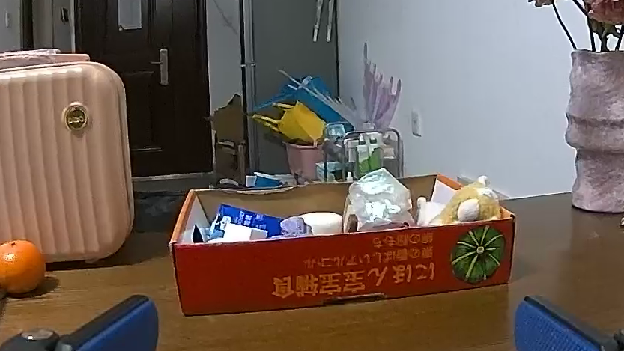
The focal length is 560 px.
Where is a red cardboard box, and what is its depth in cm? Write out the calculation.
Pixel: (280, 272)
Edges: (171, 253), (513, 234)
Span in pixels = √((513 - 171)² + (253 - 234)²) = 343 px
Real span ≈ 32.7 cm
Distance from the camera = focal length · real span / span in pixels = 560 · 32.7 / 343 = 53.4 cm
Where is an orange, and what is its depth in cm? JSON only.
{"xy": [18, 266], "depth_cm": 51.7}
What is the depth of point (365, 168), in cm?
221.5
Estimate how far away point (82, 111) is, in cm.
58.2
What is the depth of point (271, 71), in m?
3.215
